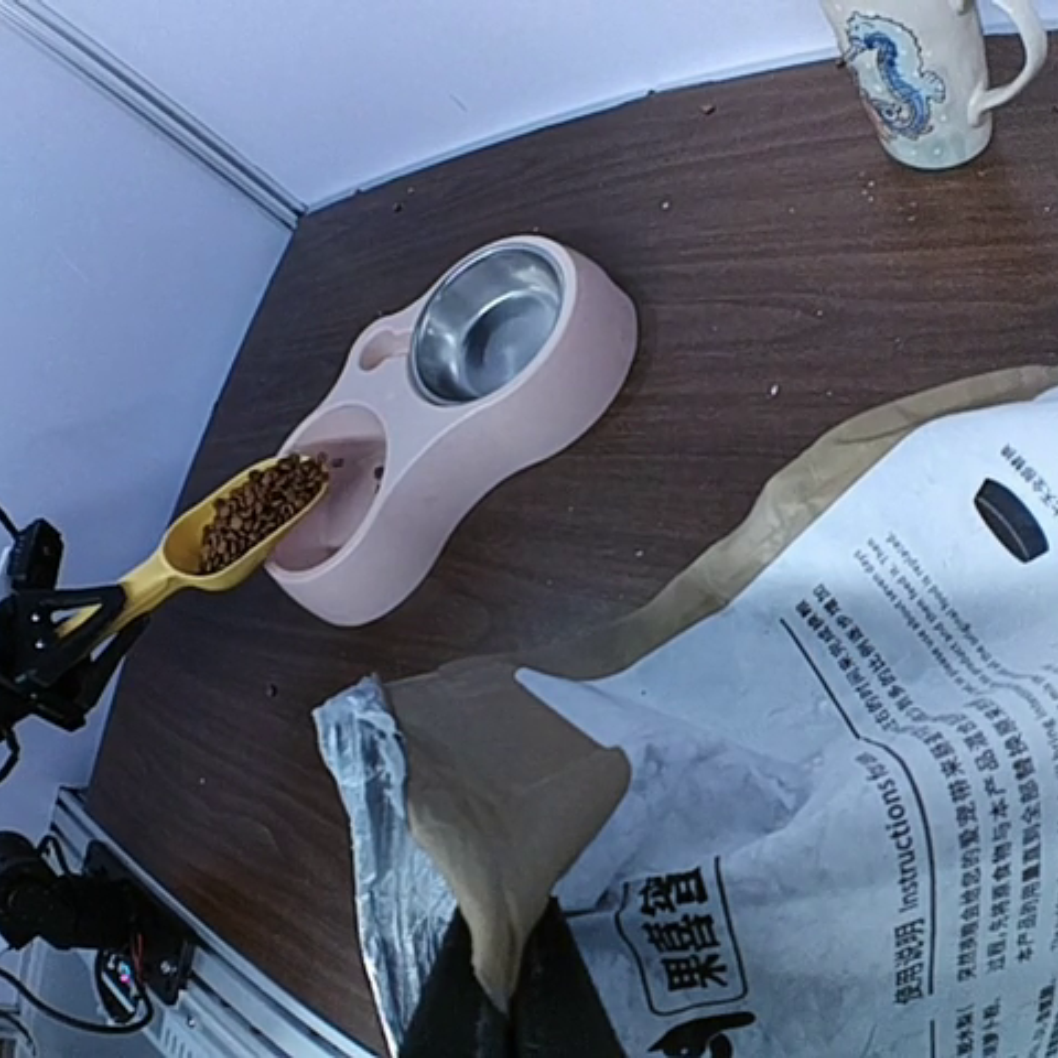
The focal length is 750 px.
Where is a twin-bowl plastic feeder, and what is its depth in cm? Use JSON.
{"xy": [430, 452], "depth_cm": 43.9}
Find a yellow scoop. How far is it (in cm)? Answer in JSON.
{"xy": [170, 571], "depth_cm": 44.3}
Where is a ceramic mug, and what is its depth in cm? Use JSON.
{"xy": [915, 54], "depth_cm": 28.2}
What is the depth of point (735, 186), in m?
0.44
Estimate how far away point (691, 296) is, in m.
0.43
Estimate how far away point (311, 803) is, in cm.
45.6
